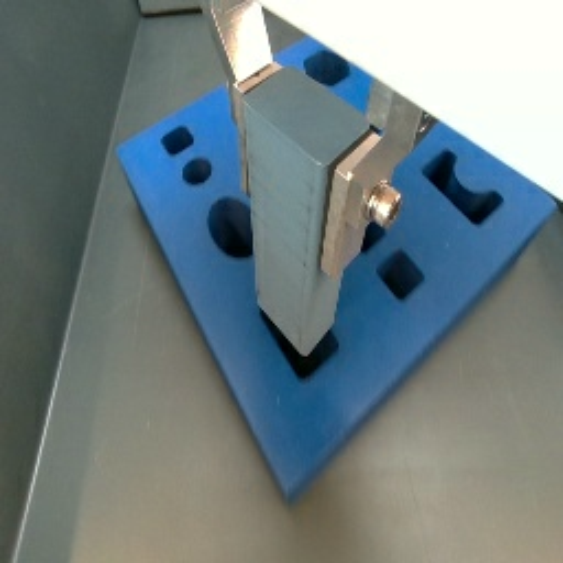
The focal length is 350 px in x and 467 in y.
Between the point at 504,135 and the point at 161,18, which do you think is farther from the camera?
the point at 161,18

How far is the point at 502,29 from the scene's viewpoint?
61 mm

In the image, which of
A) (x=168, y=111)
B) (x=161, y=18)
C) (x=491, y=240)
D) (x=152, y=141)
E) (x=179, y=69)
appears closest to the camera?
(x=491, y=240)

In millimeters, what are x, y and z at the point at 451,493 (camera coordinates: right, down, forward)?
(106, 95, 205)

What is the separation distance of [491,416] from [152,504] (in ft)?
0.720

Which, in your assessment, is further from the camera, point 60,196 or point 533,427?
point 60,196

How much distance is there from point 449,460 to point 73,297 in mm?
287

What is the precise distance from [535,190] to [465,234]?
0.063 meters

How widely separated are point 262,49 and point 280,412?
0.127 meters

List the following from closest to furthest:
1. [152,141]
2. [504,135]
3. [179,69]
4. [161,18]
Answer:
[504,135] < [152,141] < [179,69] < [161,18]

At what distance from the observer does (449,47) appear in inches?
2.70

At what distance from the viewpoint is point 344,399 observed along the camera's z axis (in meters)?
0.181

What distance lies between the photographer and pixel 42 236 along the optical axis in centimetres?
25.7

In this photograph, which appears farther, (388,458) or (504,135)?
(388,458)

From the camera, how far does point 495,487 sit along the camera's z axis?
205mm

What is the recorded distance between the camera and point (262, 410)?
18.0cm

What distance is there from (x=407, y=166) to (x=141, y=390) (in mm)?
225

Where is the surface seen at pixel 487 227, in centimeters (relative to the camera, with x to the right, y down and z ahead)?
(13.9, -2.8, 22.4)

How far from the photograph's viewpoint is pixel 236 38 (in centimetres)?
12.0

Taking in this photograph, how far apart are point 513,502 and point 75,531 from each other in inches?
10.27

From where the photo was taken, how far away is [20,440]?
216mm

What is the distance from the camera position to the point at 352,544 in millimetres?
196

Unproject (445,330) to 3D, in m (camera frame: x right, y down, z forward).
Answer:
(0.103, 0.022, 0.208)
